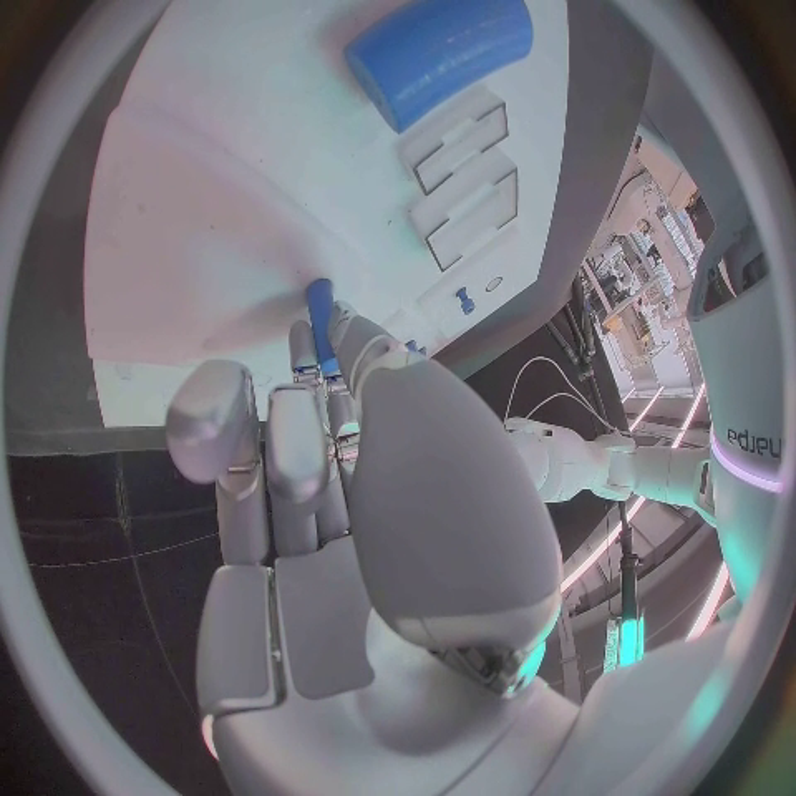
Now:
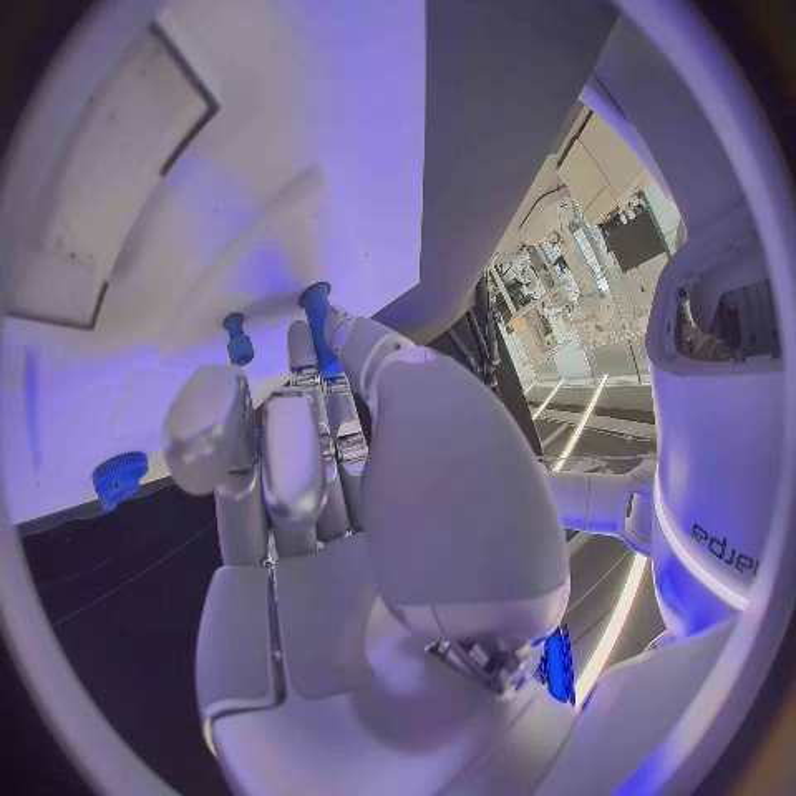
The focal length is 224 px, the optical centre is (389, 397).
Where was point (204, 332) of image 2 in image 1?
[443, 294]
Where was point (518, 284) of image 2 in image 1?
[612, 279]
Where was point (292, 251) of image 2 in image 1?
[491, 258]
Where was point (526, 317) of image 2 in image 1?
[622, 315]
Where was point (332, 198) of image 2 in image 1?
[512, 235]
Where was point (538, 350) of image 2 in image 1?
[635, 353]
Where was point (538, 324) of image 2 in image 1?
[634, 322]
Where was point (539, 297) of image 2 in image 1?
[635, 293]
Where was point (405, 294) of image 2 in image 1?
[527, 287]
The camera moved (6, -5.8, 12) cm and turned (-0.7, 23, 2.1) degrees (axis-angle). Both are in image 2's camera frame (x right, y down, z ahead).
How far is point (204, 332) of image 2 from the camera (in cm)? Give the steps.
Same point in image 1: (443, 294)
Lens distortion: too large to triangulate
Depth ~ 9.2 cm
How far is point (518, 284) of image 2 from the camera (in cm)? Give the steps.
Same point in image 1: (612, 279)
Lens distortion: too large to triangulate
Depth ~ 287.0 cm
